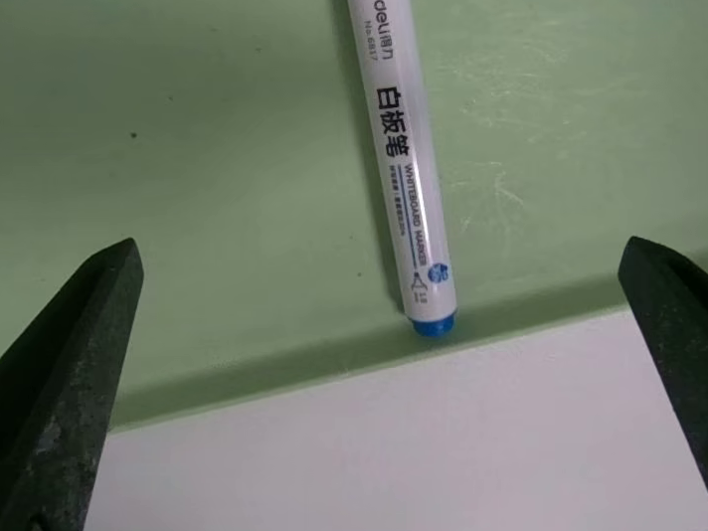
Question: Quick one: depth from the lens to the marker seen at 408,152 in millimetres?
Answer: 173

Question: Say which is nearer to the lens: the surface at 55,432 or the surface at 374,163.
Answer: surface at 55,432

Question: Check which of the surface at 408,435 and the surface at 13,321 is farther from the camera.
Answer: surface at 408,435

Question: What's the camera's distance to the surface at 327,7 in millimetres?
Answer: 169

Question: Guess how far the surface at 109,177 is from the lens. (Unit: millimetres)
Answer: 177

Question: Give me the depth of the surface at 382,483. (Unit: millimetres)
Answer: 243

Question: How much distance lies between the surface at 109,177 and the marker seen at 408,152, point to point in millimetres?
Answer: 83

